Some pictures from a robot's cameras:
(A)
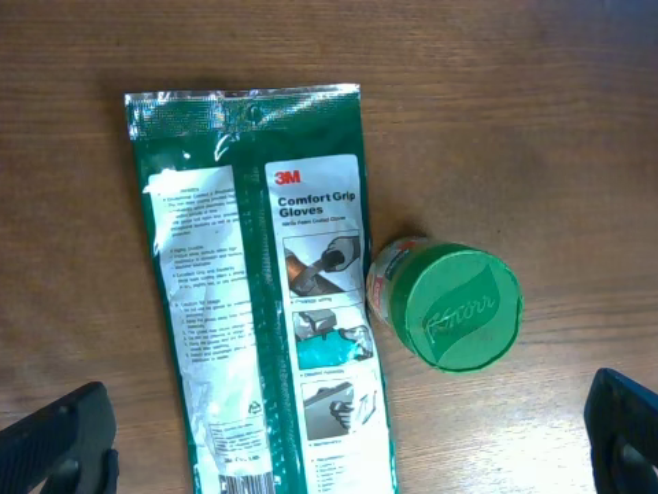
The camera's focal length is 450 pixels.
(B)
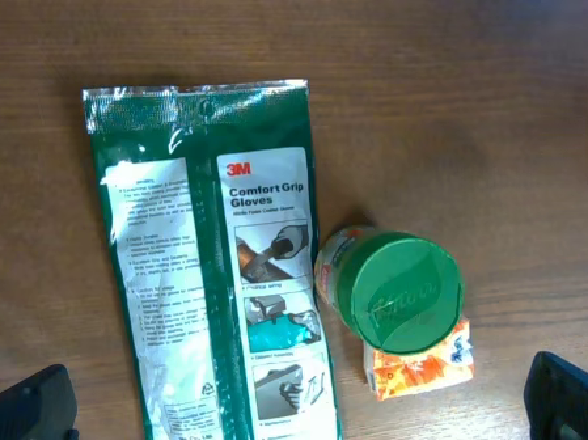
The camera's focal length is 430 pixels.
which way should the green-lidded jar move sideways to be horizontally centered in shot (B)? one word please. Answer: left
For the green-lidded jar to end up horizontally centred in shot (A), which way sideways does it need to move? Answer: left
